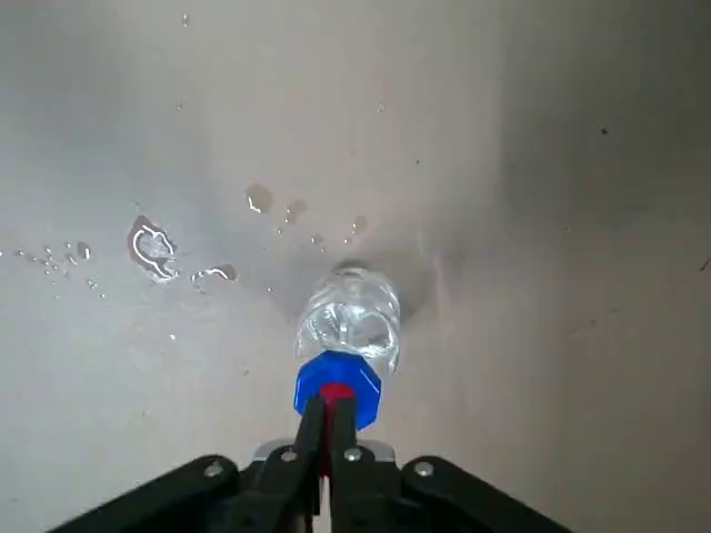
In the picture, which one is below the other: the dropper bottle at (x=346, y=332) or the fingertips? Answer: The fingertips.
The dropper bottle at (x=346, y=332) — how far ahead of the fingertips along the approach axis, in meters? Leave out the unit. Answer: 0.057
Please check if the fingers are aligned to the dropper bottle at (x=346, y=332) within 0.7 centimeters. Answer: No.
